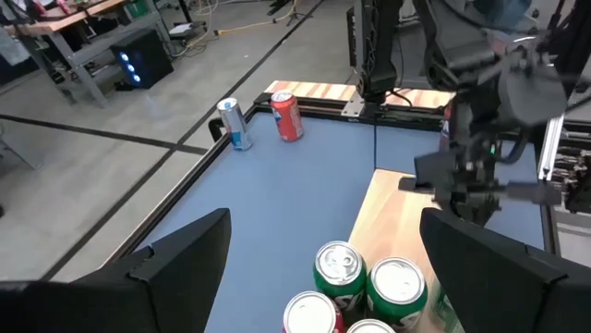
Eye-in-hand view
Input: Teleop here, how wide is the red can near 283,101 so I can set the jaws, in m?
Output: 0.062 metres
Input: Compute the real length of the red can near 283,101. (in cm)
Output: 13.4 centimetres
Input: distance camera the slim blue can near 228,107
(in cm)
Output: 74.1 centimetres
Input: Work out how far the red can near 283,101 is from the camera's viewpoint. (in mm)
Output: 747 millimetres
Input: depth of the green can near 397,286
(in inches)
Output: 12.4 inches
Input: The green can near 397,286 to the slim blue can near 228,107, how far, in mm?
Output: 580 millimetres
